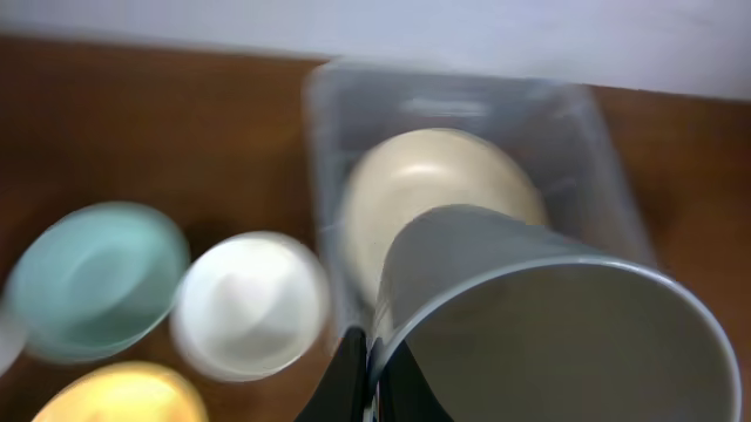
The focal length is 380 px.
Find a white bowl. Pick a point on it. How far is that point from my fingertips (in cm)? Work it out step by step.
Where the fingertips would meet: pixel (373, 347), depth ≈ 9.5 cm
White bowl: pixel (249, 304), depth ≈ 36.5 cm
Forward = object depth − fingertip depth = 36.5 − 9.5 = 27.0 cm
Right of the fingertips ≈ -12.2 cm
Down from the fingertips ≈ 5.5 cm
Distance = √(forward² + right² + down²) = √(27.0² + (-12.2)² + 5.5²) = 30.1 cm
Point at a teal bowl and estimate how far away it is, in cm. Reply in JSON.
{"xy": [97, 276], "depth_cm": 34.5}
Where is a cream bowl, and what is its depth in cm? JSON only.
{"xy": [434, 189], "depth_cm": 41.8}
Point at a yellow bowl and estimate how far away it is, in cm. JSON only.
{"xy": [119, 396], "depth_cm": 30.5}
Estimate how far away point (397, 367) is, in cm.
7.0
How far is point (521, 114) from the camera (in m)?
0.429
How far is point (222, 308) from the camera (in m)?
0.357
